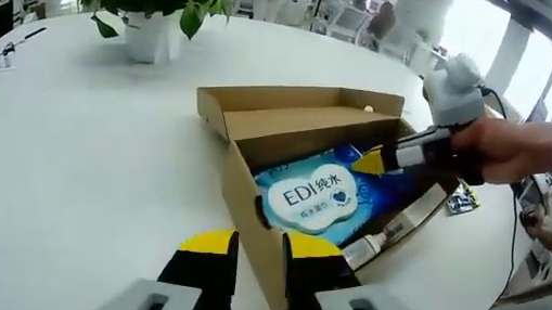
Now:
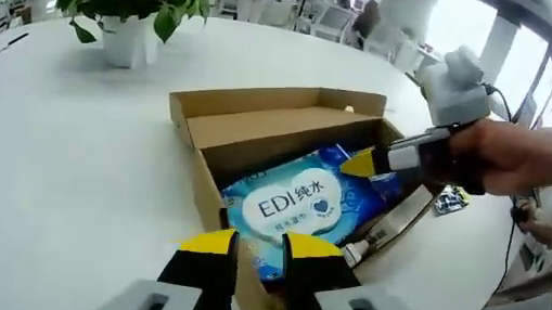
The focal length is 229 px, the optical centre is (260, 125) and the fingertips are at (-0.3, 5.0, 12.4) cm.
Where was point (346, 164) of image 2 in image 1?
[358, 162]
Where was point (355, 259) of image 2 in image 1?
[374, 250]
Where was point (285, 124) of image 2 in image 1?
[310, 120]
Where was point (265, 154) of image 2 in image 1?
[291, 148]
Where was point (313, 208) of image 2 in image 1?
[333, 198]
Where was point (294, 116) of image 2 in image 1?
[318, 114]
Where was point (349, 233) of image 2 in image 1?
[365, 222]
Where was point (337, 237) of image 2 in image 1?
[354, 226]
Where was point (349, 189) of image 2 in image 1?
[362, 184]
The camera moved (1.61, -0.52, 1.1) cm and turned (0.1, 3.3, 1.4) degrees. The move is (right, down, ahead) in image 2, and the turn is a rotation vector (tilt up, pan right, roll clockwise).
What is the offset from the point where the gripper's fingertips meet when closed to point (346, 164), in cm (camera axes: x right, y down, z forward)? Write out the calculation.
Match in image 1: (358, 162)
Lens distortion: small
Corrected for the turn = (358, 162) rotated by (-0.1, -3.3, -1.4) degrees = (344, 159)
Parallax in y = 159 - 164 = -5 px, too small to triangulate
Estimated depth: about 24.2 cm
Right of the camera: about 9.6 cm
Down from the camera: about 4.3 cm
Offset = (right, down, depth) - fingertips = (9.6, 4.3, 24.2) - (-0.3, 5.0, 12.4) = (9.9, -0.7, 11.8) cm
Between the fingers? no
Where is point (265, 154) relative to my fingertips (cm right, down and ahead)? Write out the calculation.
Match in image 1: (291, 148)
Lens distortion: too large to triangulate
Estimated depth: about 24.3 cm
Right of the camera = (x - centre x) * depth / focal length = (265 - 260) * 24.3 / 229 = 0.5 cm
Down from the camera = (y - centre y) * depth / focal length = (154 - 125) * 24.3 / 229 = 3.1 cm
Offset = (right, down, depth) - fingertips = (0.5, 3.1, 24.3) - (-0.3, 5.0, 12.4) = (0.8, -1.9, 11.9) cm
Between the fingers? no
